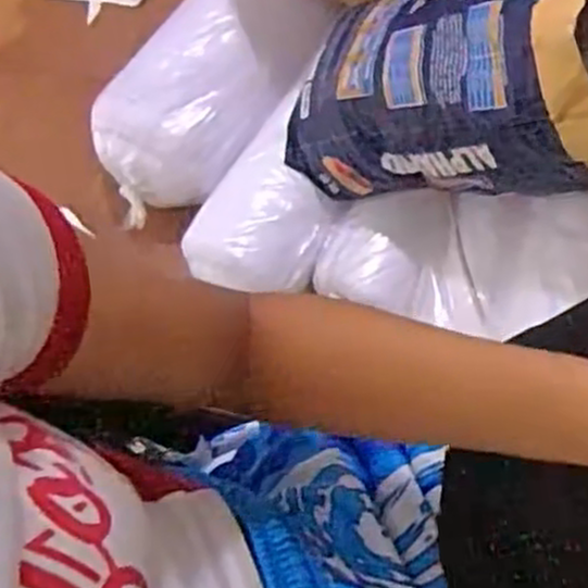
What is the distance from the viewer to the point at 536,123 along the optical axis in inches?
36.09

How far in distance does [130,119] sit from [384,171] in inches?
19.61

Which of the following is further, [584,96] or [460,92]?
[460,92]

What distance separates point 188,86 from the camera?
145.8cm

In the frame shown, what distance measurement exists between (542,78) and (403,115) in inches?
9.86

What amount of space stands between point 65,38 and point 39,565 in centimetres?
183.7

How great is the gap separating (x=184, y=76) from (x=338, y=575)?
118.0 cm

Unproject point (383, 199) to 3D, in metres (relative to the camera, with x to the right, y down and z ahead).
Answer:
(0.149, -0.158, 1.336)

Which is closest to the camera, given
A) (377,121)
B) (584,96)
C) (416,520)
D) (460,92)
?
(416,520)

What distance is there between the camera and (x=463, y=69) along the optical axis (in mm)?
956

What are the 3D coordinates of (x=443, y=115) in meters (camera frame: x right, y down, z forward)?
(0.191, -0.228, 1.008)

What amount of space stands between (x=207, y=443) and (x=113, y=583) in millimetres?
263

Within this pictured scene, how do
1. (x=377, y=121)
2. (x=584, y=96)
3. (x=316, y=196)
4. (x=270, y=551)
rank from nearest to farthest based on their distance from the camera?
(x=270, y=551)
(x=584, y=96)
(x=377, y=121)
(x=316, y=196)

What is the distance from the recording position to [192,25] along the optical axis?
147.5 centimetres

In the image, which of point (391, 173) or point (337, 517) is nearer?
point (337, 517)

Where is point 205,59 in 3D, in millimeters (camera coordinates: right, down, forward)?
(-159, -427, 1460)

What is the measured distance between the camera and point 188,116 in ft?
4.74

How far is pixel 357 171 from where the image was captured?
1256mm

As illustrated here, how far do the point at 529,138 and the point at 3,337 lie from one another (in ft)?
2.60

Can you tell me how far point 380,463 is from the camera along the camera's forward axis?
48.5 cm

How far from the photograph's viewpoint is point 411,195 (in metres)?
1.32

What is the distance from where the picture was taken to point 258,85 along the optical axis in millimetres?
1425

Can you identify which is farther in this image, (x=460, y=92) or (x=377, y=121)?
(x=377, y=121)
